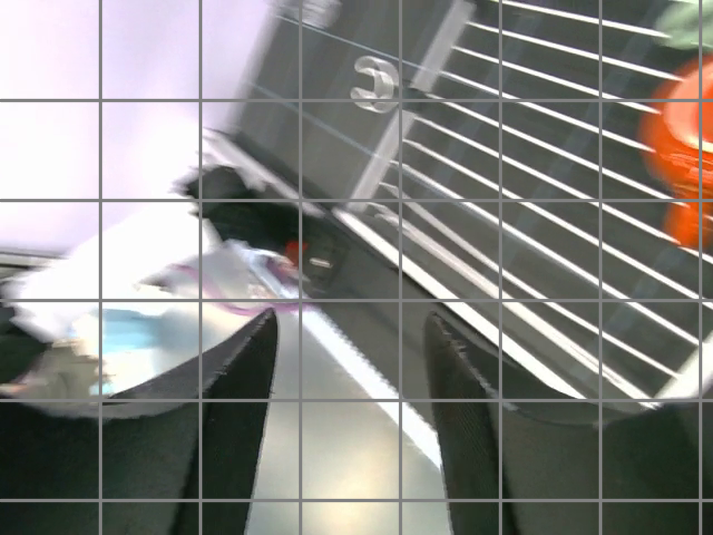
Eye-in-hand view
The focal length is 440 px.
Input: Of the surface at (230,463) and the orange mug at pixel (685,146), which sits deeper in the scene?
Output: the orange mug at pixel (685,146)
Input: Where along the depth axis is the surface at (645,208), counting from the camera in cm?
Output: 32.9 cm
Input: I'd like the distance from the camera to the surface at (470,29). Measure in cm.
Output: 44.6 cm
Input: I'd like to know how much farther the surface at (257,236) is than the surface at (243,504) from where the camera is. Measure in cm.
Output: 40.9 cm
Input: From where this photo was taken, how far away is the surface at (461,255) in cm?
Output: 42.7 cm
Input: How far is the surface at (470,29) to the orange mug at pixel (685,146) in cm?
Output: 28.4 cm
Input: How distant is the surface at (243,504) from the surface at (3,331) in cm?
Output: 41.9 cm
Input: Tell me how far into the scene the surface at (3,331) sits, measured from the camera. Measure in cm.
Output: 39.9 cm
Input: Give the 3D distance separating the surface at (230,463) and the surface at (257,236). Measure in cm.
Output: 43.8 cm
